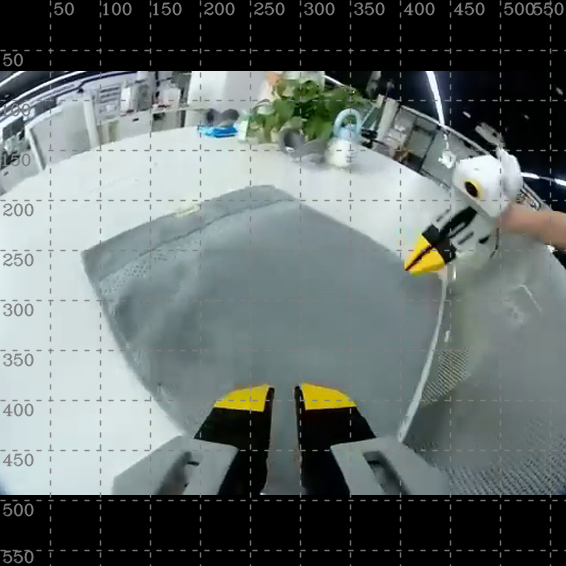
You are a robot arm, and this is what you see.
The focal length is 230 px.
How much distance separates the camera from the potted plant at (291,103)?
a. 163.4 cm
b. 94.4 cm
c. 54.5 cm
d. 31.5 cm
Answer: c
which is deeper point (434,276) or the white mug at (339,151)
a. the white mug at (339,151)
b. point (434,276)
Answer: a
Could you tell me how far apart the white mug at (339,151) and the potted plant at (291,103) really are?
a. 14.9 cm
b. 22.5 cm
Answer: b
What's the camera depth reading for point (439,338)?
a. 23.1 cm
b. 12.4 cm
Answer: a
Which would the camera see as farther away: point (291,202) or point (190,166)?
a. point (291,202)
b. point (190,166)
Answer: b
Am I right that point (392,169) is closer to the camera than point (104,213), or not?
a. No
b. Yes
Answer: a
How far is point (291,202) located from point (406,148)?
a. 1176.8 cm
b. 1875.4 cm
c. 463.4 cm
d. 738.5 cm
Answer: d
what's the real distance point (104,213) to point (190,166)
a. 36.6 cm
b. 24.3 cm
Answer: b
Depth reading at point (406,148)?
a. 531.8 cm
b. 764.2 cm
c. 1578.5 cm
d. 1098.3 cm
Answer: a
